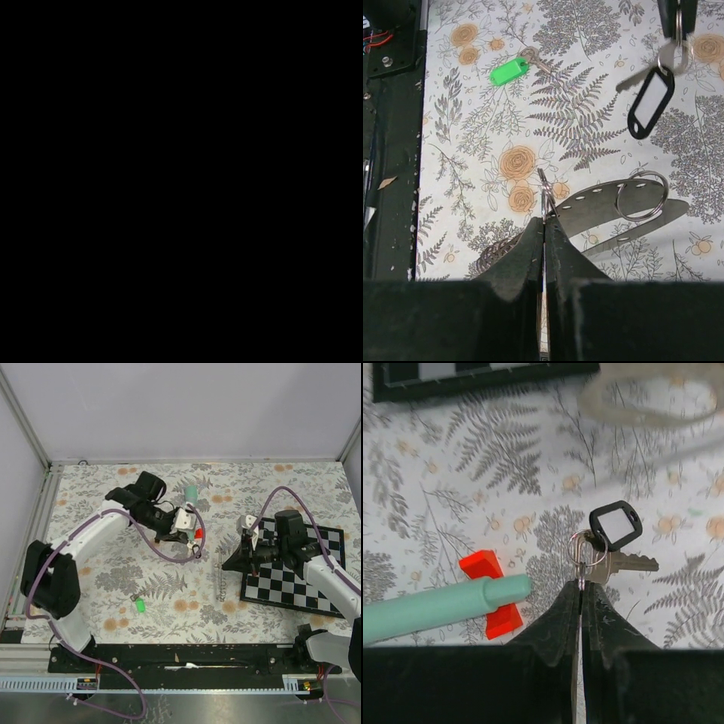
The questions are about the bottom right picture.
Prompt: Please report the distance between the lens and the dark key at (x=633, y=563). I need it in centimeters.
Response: I'd say 16.0 centimeters.

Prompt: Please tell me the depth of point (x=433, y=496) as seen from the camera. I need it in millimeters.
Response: That's 344 millimeters.

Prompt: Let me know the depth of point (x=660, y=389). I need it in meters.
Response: 0.284 meters or so.

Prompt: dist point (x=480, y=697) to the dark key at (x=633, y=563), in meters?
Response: About 0.138 meters apart.

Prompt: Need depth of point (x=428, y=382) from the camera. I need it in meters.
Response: Maybe 0.329 meters.

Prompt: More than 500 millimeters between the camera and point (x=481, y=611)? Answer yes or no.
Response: No

